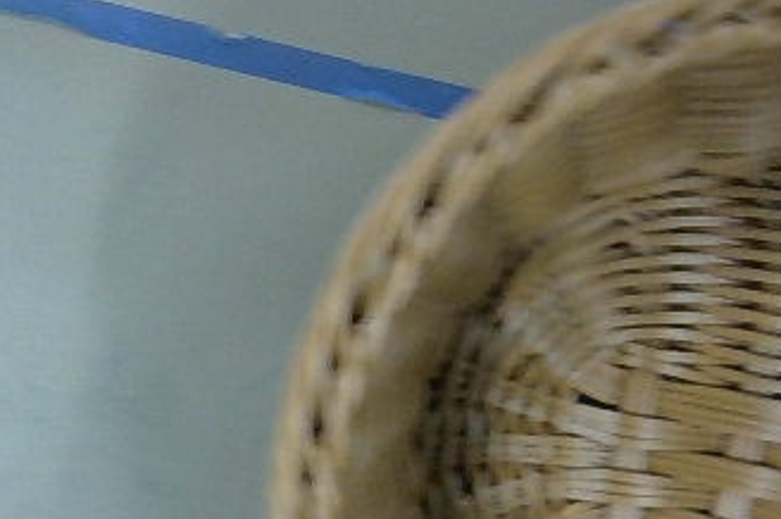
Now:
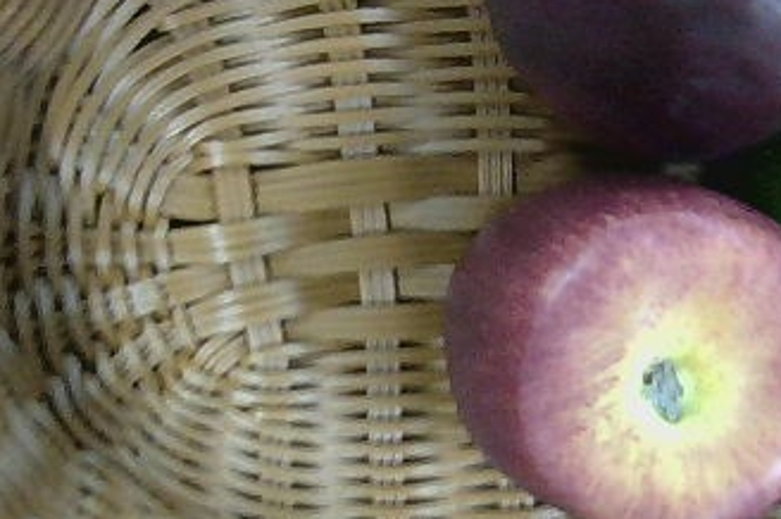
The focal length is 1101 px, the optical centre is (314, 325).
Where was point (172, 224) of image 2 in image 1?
[580, 399]
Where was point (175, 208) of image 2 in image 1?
[588, 387]
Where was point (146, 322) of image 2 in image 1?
[530, 469]
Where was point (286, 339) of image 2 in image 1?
out of view
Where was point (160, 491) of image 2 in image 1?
out of view
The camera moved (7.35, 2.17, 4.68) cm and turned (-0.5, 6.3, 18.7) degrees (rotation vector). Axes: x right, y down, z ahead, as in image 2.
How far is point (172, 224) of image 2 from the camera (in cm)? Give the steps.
Same point in image 1: (580, 399)
Lens distortion: small
Corrected for the turn = (580, 399) rotated by (0.5, -6.3, -18.7) degrees = (465, 320)
Disparity in x = 465 - 172 = 293 px
Pixels from centre = 465 - 314 = 151 px
Depth = (focal length × move right - pixels from centre × move ahead) / disparity = (1101 × 7.35 - 151 × 4.68) / 293 = (8092.35 - 706.68) / 293 = 7385.67 / 293 = 25.2 cm
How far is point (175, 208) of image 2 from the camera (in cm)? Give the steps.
Same point in image 1: (588, 387)
Lens distortion: small
Corrected for the turn = (588, 387) rotated by (0.5, -6.3, -18.7) degrees = (468, 306)
Disparity in x = 468 - 175 = 293 px
Pixels from centre = 468 - 314 = 154 px
Depth = (focal length × move right - pixels from centre × move ahead) / disparity = (1101 × 7.35 - 154 × 4.68) / 293 = (8092.35 - 720.72) / 293 = 7371.63 / 293 = 25.2 cm
